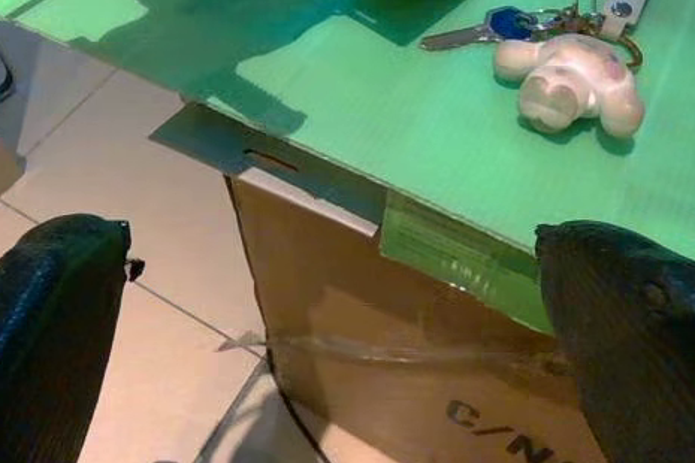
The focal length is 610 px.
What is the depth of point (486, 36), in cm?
23.5
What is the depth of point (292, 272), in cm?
41.6
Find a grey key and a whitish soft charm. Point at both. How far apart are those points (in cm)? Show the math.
Grey key: at (507, 24), depth ≈ 23.8 cm
Whitish soft charm: at (577, 76), depth ≈ 19.8 cm
Difference in the image plane ≈ 2.9 cm
Depth difference = 23.8 - 19.8 = 4.0 cm
Distance = √(difference in the image plane² + depth difference²) = √(2.9² + 4.0²) = 4.9 cm
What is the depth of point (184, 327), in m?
0.812
